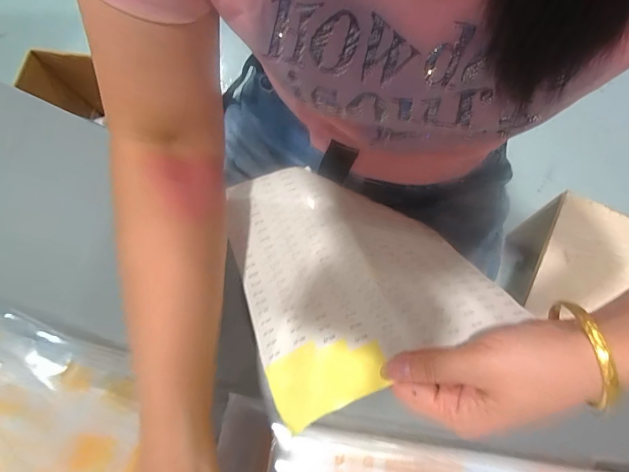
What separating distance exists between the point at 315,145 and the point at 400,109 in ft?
0.52

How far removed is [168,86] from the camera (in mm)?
248

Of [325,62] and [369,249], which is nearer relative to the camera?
[325,62]

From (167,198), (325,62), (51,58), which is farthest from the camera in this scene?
(51,58)

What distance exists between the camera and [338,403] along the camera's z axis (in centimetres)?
23.2

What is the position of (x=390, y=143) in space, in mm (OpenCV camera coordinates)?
(69, -83, 331)

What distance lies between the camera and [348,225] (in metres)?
0.32

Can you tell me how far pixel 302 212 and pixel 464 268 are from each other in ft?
0.50

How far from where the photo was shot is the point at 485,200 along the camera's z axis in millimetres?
418

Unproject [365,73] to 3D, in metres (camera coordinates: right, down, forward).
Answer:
(0.033, -0.104, 0.239)

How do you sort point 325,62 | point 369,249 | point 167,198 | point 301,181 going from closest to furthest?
1. point 325,62
2. point 167,198
3. point 369,249
4. point 301,181

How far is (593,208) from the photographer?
68.3 cm

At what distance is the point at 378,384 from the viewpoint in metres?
0.23

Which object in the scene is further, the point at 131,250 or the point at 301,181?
the point at 301,181

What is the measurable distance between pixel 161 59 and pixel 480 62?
0.19 m

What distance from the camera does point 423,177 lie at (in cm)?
38.0

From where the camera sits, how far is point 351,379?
238 mm

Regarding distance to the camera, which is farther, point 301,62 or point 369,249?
point 369,249

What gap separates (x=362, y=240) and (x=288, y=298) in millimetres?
77

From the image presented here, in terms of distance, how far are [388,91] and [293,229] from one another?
147 mm

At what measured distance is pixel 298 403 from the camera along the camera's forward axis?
0.787 ft

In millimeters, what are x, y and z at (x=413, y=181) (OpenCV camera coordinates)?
(106, -58, 389)

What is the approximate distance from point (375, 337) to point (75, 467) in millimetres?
264
